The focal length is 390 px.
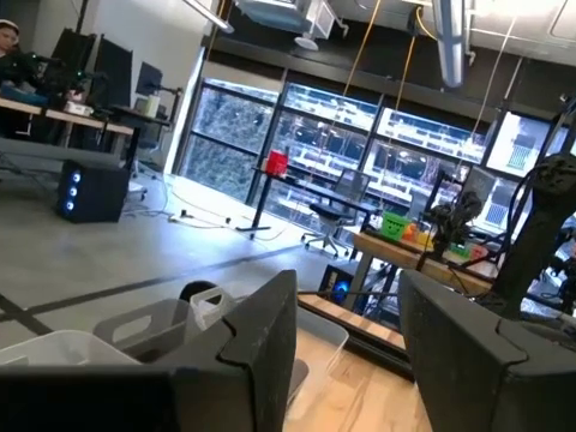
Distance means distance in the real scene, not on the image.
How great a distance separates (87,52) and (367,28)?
310.2cm

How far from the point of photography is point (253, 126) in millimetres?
5393

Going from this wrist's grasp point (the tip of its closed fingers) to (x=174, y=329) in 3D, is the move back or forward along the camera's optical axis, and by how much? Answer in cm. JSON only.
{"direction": "forward", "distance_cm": 41.8}

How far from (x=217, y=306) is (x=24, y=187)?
407.1 cm

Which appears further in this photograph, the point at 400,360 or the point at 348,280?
the point at 348,280

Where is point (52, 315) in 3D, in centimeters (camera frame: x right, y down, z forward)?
(-117.8, 49.8, 202.7)

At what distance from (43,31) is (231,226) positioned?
2906mm

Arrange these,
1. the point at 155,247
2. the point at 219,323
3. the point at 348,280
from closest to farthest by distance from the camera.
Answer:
the point at 219,323
the point at 348,280
the point at 155,247

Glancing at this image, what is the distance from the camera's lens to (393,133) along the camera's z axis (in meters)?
4.549

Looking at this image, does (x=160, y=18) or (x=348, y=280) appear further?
(x=160, y=18)

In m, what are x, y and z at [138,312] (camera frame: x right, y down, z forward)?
(-0.177, 0.115, 0.475)

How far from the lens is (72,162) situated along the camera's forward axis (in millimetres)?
3427

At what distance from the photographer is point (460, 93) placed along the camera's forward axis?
164.86 inches

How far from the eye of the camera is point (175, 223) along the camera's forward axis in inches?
169.38

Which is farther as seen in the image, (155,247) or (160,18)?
(160,18)

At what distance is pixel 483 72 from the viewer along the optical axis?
13.315 ft

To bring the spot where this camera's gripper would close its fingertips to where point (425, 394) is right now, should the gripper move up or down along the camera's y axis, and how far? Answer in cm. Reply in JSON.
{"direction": "down", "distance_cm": 2.0}

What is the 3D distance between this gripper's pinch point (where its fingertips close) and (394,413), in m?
0.515

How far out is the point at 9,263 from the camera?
2423mm

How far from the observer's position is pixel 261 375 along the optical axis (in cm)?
6.3

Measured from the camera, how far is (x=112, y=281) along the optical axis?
2.590 meters

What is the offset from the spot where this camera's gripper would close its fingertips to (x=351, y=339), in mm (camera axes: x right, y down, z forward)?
(97, 205, 593)

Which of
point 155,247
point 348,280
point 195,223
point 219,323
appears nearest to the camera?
point 219,323

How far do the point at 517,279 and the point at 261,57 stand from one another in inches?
210.07

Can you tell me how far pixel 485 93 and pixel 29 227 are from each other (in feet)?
14.565

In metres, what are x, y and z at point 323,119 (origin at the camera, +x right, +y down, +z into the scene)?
(0.461, -1.231, 4.957)

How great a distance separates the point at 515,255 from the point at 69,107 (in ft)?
11.725
